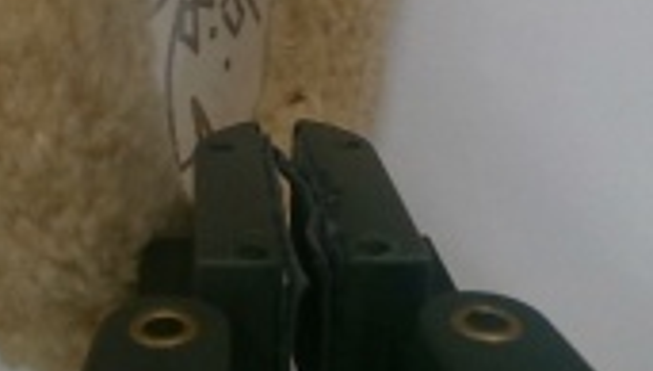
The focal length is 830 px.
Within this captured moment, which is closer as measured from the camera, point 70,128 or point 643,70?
point 70,128

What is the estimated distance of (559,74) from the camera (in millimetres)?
202

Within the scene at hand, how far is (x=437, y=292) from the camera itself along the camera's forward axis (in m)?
0.08

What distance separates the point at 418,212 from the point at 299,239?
0.292 feet

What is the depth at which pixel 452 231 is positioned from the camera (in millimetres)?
181

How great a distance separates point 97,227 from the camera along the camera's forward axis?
0.09 metres

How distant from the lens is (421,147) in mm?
189

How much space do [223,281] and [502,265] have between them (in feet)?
0.36

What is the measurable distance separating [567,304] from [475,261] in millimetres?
19

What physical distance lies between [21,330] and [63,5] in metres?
0.04

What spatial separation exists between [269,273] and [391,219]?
0.051ft

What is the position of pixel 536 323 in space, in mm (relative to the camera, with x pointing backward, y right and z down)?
(-75, 18, 12)

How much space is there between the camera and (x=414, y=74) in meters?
0.20

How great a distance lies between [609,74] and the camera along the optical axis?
0.20 m

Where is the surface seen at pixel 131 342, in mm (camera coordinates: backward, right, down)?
(-69, -16, 13)

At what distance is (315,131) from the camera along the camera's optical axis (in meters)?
0.12

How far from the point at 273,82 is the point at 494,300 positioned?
0.12m

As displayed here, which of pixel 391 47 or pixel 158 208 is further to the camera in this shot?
pixel 391 47

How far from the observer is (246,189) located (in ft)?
0.30

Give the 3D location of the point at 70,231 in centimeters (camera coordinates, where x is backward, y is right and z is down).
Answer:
(-8.7, -2.8, 0.5)
